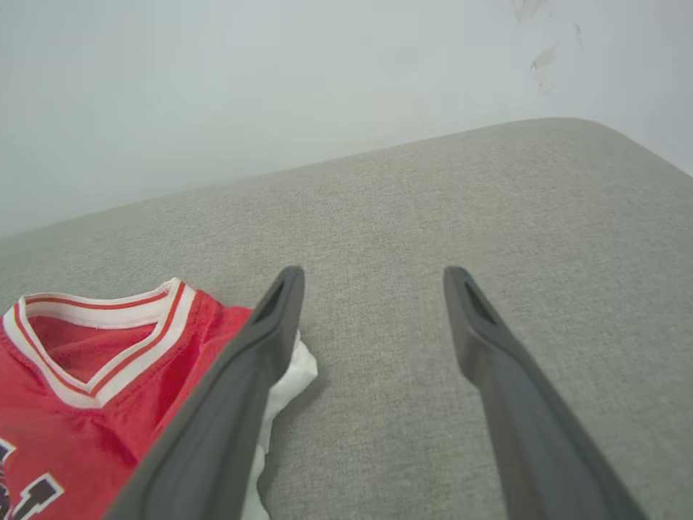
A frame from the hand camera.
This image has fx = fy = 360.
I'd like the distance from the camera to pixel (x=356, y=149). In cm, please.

58.8 centimeters

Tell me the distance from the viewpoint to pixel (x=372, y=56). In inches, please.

19.7 inches

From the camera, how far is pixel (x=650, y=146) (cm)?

59.4 centimeters

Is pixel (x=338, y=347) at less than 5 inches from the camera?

no

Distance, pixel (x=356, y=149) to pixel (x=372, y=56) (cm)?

14.1 centimeters

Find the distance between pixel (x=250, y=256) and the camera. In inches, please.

11.9 inches

